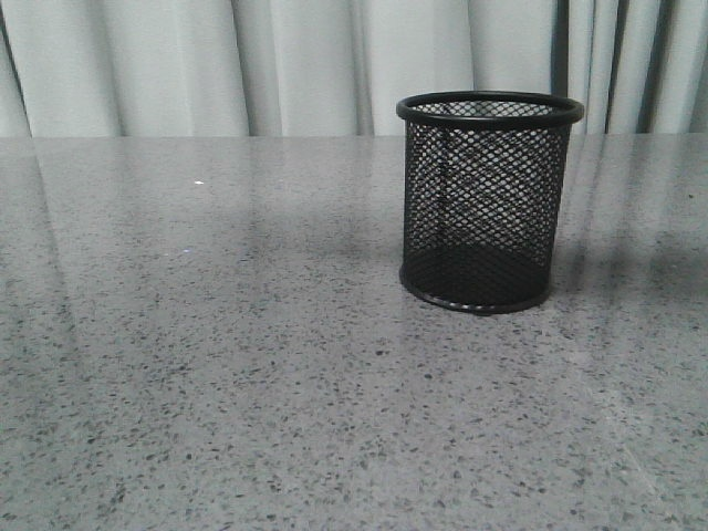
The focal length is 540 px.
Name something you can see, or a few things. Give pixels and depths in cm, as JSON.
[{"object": "black mesh pen cup", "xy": [486, 169], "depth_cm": 24.3}, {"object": "grey pleated curtain", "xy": [70, 69], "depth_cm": 63.7}]
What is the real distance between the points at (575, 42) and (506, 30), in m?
0.083
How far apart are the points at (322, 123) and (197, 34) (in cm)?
17.2
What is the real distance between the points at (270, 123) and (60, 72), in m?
0.250
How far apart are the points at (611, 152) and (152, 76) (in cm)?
59.5
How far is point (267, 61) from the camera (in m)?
0.679
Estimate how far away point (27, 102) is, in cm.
65.9
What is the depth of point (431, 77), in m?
0.639
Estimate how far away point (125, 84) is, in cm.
69.4
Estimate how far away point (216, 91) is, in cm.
65.0
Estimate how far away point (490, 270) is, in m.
0.260
